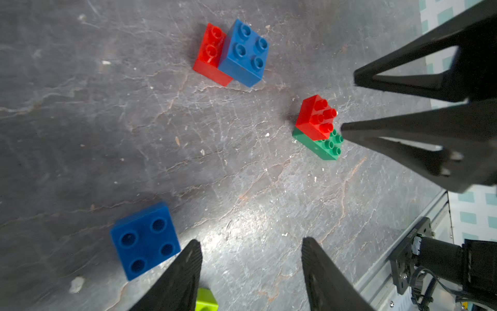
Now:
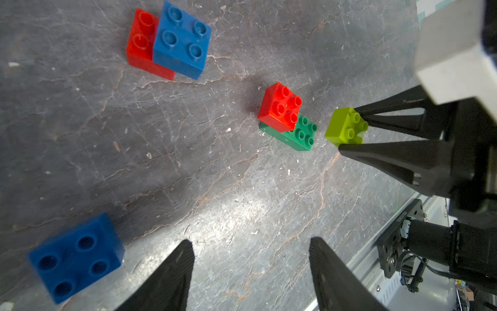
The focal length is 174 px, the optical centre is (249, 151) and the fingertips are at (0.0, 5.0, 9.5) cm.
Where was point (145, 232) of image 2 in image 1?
[195, 223]
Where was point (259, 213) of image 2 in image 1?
[289, 215]
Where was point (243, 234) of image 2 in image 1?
[275, 235]
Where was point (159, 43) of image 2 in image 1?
[232, 54]
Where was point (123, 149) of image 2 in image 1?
[182, 144]
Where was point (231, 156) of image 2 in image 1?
[268, 159]
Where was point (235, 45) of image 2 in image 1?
[276, 59]
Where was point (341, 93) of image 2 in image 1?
[360, 109]
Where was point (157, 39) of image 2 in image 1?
[230, 50]
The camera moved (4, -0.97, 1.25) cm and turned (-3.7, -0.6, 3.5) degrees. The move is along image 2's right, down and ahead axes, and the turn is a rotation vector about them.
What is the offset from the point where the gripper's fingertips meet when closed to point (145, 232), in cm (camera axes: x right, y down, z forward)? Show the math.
In image 1: (195, 223)
Lens distortion: small
Without the rotation = (195, 223) rotated by (3.7, 0.6, -3.5) degrees = (202, 213)
Shift in x = 202 − 145 = 57 px
Pixels from centre = 202 − 249 = -47 px
Depth = (focal length × move right − pixels from centre × move ahead) ÷ shift = (174 × 4 − (-47) × 1.25) ÷ 57 = (696 − (-58.75)) ÷ 57 = 754.75 ÷ 57 = 13.2 cm
Right of the camera ≈ -7.9 cm
Down from the camera ≈ 5.8 cm
From the fingertips = (right, down, depth) − fingertips = (-7.9, 5.8, 13.2) − (0.0, 5.0, 9.5) = (-7.9, 0.8, 3.7) cm
Between the fingers? no
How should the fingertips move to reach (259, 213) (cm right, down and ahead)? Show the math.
In image 1: (289, 215)
Lens distortion: small
Without the rotation = (289, 215) rotated by (3.7, 0.6, -3.5) degrees = (293, 200)
Shift in x = 293 − 259 = 34 px
Pixels from centre = 293 − 249 = 44 px
Depth = (focal length × move right − pixels from centre × move ahead) ÷ shift = (174 × 4 − 44 × 1.25) ÷ 34 = (696 − 55) ÷ 34 = 641 ÷ 34 = 18.9 cm
Right of the camera ≈ 1.1 cm
Down from the camera ≈ 6.3 cm
From the fingertips = (right, down, depth) − fingertips = (1.1, 6.3, 18.9) − (0.0, 5.0, 9.5) = (1.1, 1.3, 9.4) cm
Between the fingers? no
